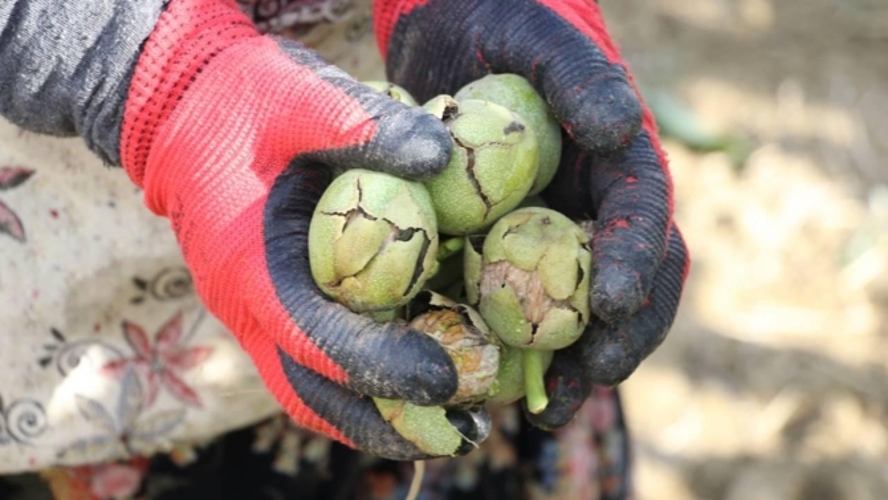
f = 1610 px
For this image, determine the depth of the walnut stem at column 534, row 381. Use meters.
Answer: about 0.570 m
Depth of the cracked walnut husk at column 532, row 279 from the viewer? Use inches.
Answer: about 22.0 in
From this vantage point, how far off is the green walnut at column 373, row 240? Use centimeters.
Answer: about 53.2 cm
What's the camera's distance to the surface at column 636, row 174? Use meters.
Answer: about 0.575 m
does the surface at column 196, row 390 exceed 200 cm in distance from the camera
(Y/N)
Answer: N
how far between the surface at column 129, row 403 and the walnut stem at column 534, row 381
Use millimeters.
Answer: about 184 mm
